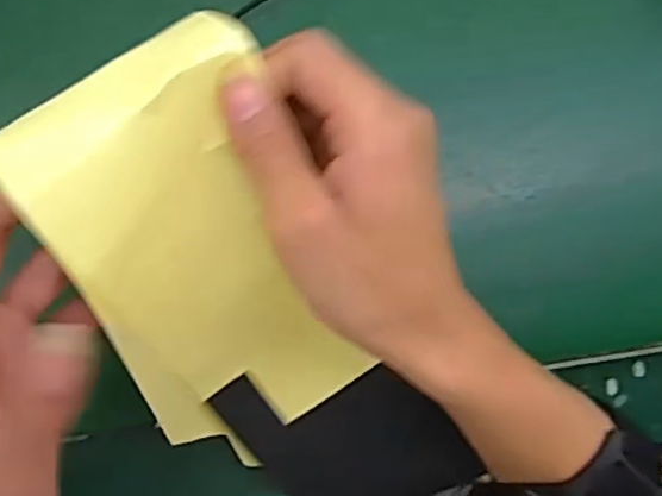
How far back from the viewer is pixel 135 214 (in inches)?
9.87

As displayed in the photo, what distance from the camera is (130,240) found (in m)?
0.255

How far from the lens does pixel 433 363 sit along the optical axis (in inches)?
10.38

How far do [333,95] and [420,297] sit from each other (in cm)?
7.7

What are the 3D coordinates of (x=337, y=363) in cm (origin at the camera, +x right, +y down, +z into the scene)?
(0.0, 5.5, 34.1)

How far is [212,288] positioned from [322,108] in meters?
0.092

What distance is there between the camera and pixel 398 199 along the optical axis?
0.803 ft

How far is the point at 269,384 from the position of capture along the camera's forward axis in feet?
1.085

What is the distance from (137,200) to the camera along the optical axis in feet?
0.816

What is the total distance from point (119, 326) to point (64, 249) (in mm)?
49

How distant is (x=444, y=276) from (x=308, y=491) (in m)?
0.167

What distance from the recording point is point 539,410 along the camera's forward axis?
0.287 metres

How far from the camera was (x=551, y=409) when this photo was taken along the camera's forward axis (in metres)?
0.290

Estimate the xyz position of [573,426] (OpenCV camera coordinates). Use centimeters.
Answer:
(8.9, 6.9, 29.2)

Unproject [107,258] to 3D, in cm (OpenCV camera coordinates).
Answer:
(-8.4, 0.4, 25.1)

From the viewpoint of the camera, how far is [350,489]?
1.252ft
